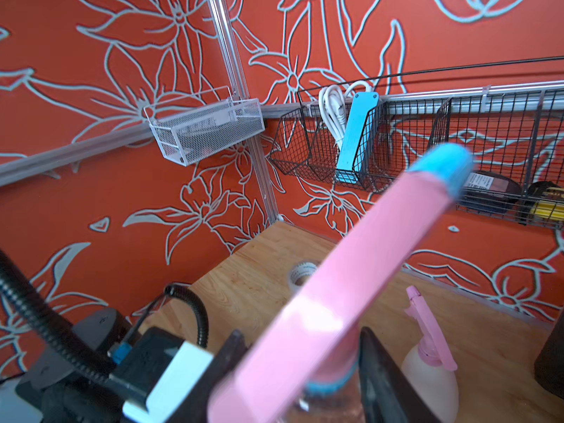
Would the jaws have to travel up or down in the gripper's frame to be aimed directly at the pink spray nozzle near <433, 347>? Move down.
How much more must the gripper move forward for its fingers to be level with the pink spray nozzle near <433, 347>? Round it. It's 13 cm.
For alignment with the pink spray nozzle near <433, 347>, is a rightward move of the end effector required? Yes
